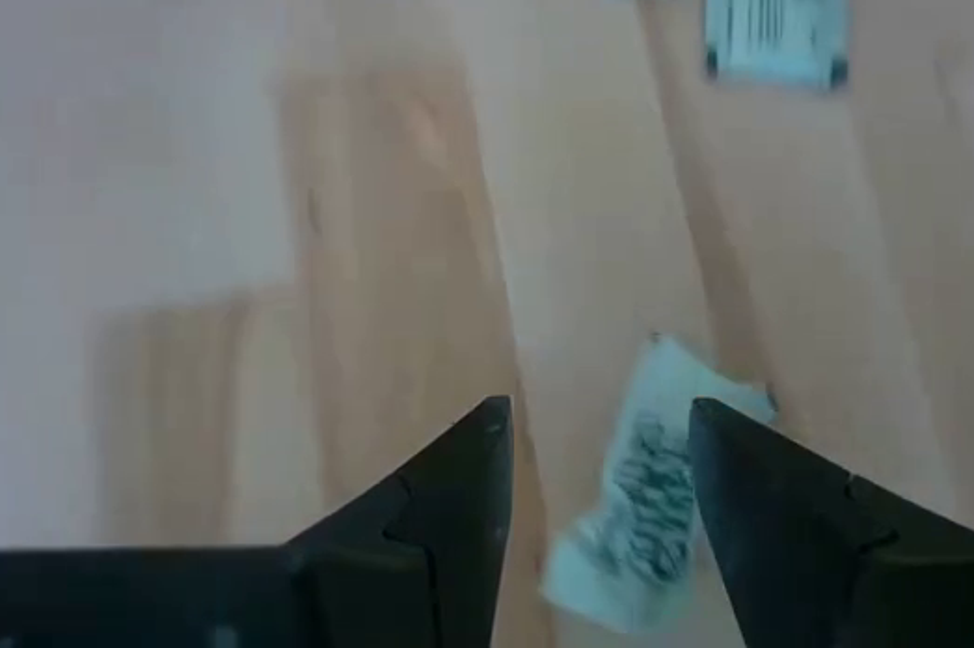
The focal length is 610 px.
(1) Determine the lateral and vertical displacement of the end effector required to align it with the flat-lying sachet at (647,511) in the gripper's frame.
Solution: right: 0.010 metres and down: 0.023 metres
